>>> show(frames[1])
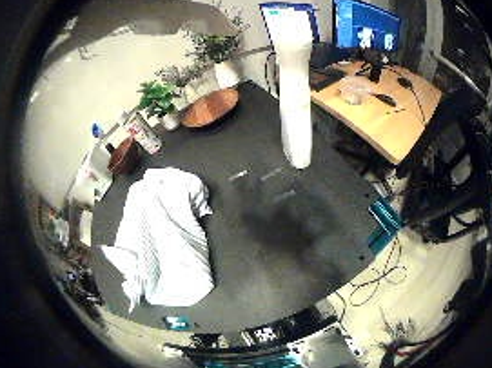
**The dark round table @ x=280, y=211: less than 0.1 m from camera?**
Nope.

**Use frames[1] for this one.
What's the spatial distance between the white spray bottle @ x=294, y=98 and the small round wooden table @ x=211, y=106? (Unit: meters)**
0.446 m.

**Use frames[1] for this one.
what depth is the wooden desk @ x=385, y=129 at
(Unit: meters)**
0.268 m.

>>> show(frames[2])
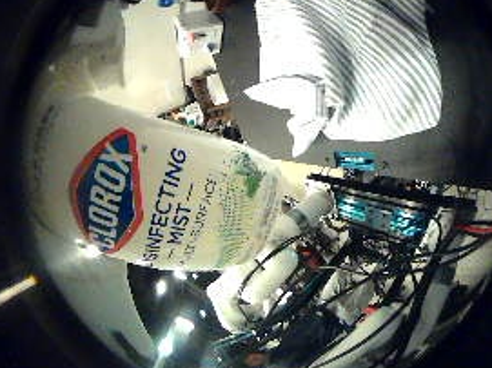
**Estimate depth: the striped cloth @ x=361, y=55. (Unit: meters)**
0.082 m.

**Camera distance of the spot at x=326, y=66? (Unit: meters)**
0.120 m.

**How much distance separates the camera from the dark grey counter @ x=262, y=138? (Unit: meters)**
0.541 m.

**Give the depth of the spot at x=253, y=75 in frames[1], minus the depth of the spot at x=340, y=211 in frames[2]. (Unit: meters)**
0.206 m.

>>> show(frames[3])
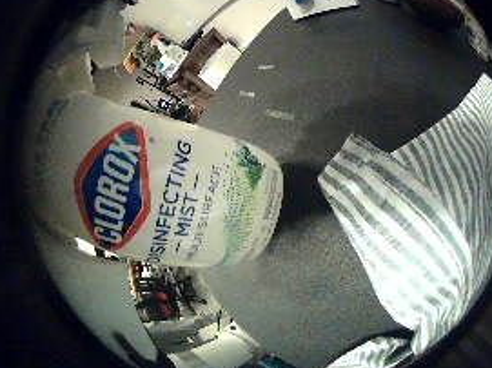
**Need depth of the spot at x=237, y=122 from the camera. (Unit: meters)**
0.211 m.

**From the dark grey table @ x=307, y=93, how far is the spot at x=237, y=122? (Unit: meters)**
0.122 m.

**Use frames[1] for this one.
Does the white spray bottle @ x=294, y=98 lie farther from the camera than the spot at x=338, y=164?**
Nope.

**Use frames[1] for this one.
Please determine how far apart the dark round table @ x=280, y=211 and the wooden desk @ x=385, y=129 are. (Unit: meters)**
0.436 m.

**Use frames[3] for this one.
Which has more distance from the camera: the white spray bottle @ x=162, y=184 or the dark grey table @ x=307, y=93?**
The dark grey table.

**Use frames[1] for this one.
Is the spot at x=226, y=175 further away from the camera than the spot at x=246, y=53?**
Nope.

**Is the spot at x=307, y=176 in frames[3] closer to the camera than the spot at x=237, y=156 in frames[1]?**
Yep.

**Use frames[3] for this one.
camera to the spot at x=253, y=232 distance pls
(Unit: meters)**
0.108 m.

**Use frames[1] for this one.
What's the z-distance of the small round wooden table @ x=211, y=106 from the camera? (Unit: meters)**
0.505 m.

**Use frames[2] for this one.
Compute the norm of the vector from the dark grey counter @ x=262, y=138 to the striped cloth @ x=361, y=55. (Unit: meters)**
0.467 m.

